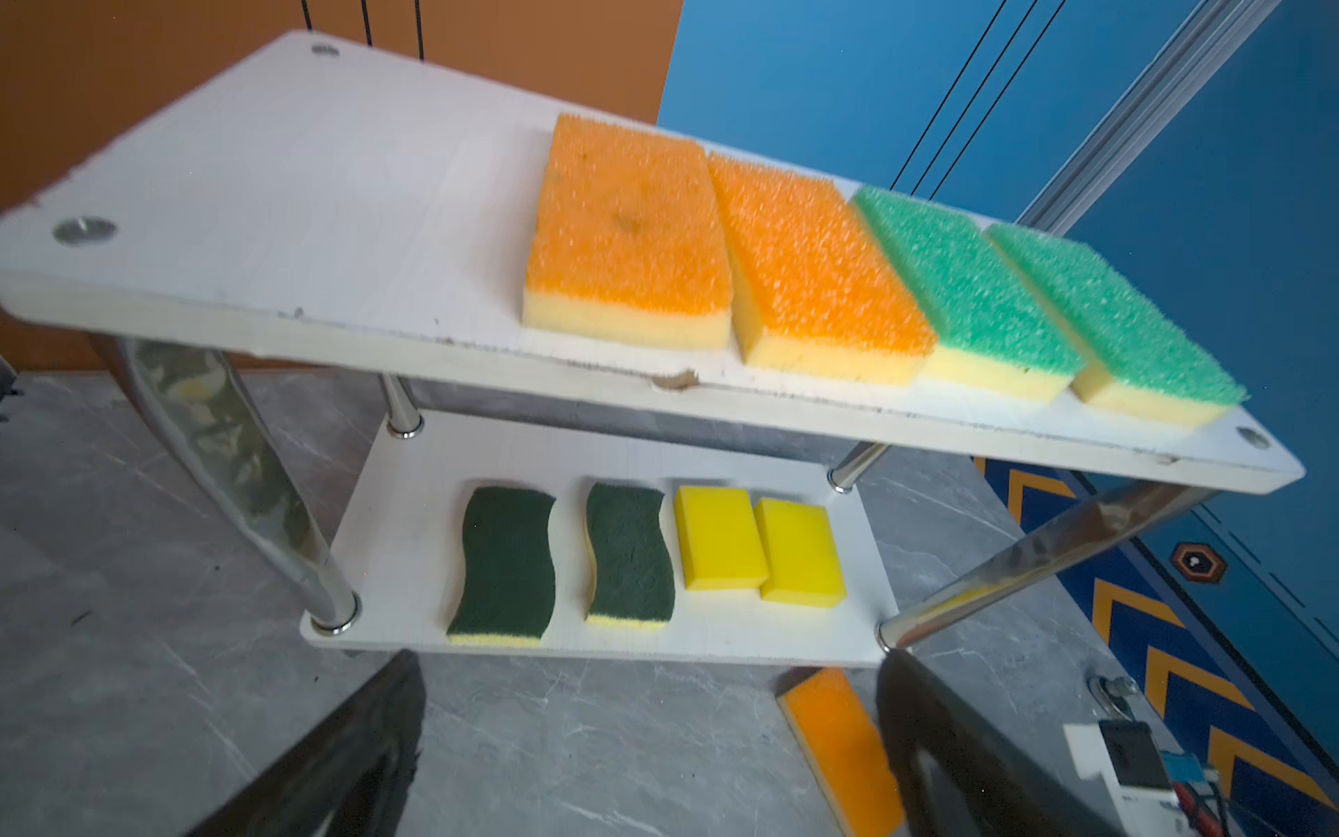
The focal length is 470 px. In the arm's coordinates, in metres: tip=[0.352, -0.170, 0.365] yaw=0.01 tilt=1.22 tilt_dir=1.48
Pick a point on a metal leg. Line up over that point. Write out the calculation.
Metal leg: pixel (178, 381)
Where the gripper would land: (520, 822)
Offset right in the image ~ -0.152 m
Offset up in the image ~ 0.091 m
Image right, in the arm's axes = (cos(yaw), sin(yaw)) = (cos(0.01), sin(0.01)) = (1.000, 0.010)
Image up, in the arm's axes = (-sin(yaw), cos(yaw)) = (-0.010, 1.000)
Move = offset right * image right + offset up * image up = -0.152 * (1.000, 0.010) + 0.091 * (-0.010, 1.000) = (-0.153, 0.089) m
Target = tip + move = (0.352, -0.170) + (-0.153, 0.089) = (0.199, -0.081) m
Distance to move = sqrt((-0.153)**2 + 0.089**2) = 0.177 m
Lined up already (within 0.02 m)? 0.177 >= 0.02, so no
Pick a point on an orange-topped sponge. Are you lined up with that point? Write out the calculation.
Orange-topped sponge: pixel (630, 263)
Where the gripper would land: (520, 822)
Offset right in the image ~ -0.011 m (as if seen from straight overhead; perspective puts the point's pixel right of the landing spot)
Offset up in the image ~ 0.106 m
Image right, in the arm's axes = (cos(yaw), sin(yaw)) = (cos(0.01), sin(0.01)) = (1.000, 0.010)
Image up, in the arm's axes = (-sin(yaw), cos(yaw)) = (-0.010, 1.000)
Move = offset right * image right + offset up * image up = -0.011 * (1.000, 0.010) + 0.106 * (-0.010, 1.000) = (-0.012, 0.106) m
Target = tip + move = (0.352, -0.170) + (-0.012, 0.106) = (0.340, -0.064) m
Distance to move = sqrt((-0.012)**2 + 0.106**2) = 0.107 m
Lined up (within 0.02 m)? 0.107 >= 0.02, so no
